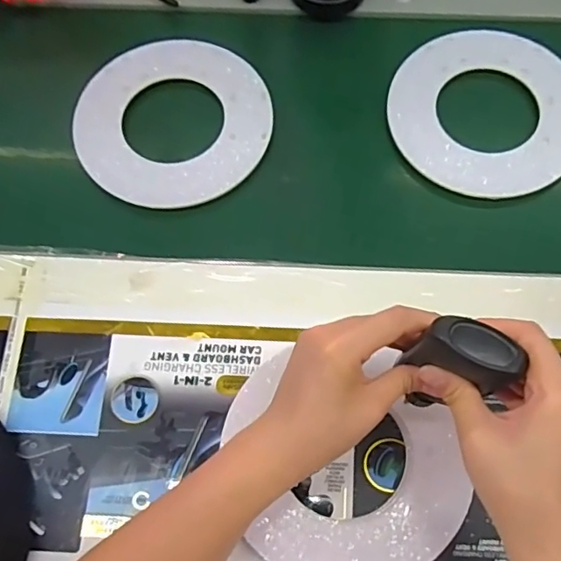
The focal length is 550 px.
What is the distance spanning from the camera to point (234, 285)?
20.26 inches

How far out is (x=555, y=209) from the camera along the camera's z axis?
0.533 meters

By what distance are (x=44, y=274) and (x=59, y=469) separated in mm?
181

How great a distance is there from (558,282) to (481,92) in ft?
0.714

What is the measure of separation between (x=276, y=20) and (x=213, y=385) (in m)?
0.421

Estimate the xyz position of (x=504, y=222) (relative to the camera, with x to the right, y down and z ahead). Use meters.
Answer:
(0.219, -0.049, 0.541)

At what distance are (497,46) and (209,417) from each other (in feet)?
1.563

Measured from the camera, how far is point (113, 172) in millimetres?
565

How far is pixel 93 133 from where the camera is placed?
58.9cm

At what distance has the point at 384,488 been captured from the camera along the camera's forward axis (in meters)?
0.425

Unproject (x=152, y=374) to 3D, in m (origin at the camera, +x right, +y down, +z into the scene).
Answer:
(-0.110, 0.088, 0.481)

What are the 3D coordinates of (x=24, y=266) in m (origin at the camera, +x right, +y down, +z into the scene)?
(-0.234, -0.005, 0.530)

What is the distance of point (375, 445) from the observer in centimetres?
43.9

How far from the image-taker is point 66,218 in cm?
71.8

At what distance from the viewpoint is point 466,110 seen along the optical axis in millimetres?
583

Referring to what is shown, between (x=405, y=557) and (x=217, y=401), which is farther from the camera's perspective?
(x=217, y=401)

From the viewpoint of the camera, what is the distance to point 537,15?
2.119 ft

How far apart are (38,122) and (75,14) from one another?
126mm

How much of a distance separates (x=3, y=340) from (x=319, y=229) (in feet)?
1.004
